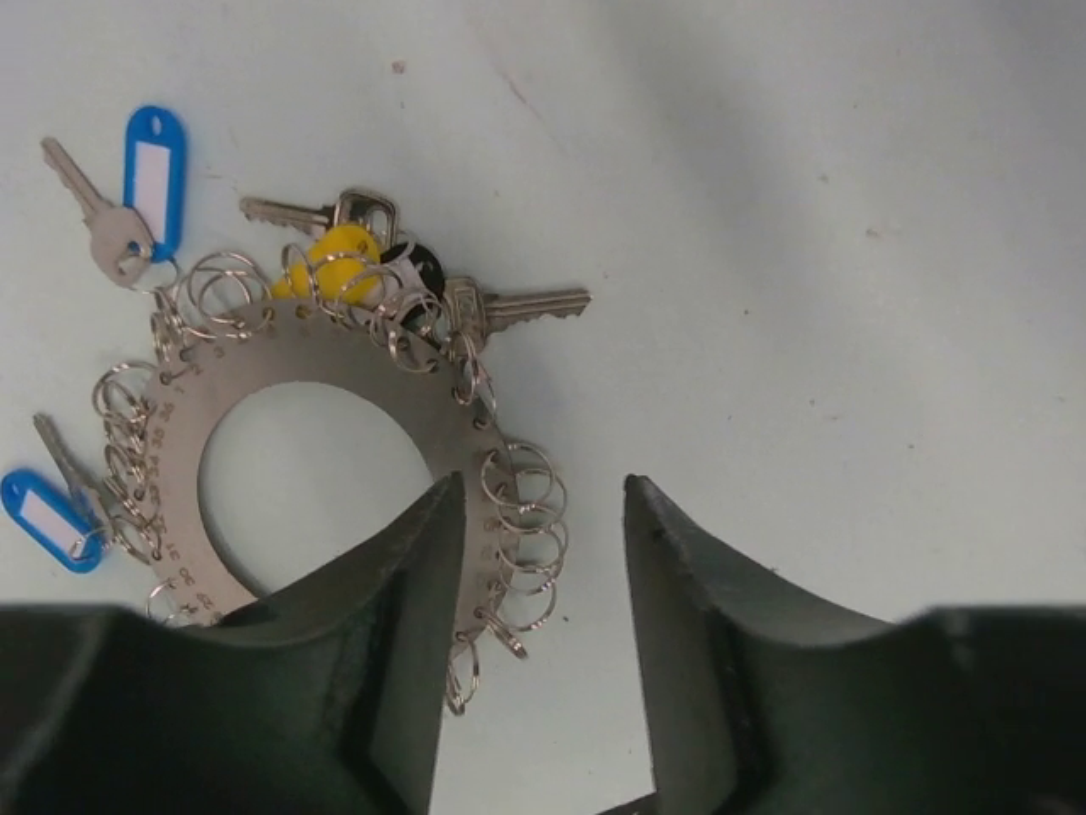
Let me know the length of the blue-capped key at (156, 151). ~0.047 m.
